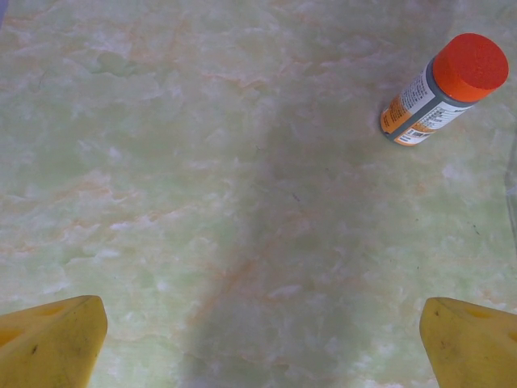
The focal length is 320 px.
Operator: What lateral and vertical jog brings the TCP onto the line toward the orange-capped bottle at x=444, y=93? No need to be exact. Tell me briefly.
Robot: You'd go 145 mm to the right and 19 mm up.
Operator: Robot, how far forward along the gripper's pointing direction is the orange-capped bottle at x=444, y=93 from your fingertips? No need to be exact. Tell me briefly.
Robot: That'd be 195 mm.
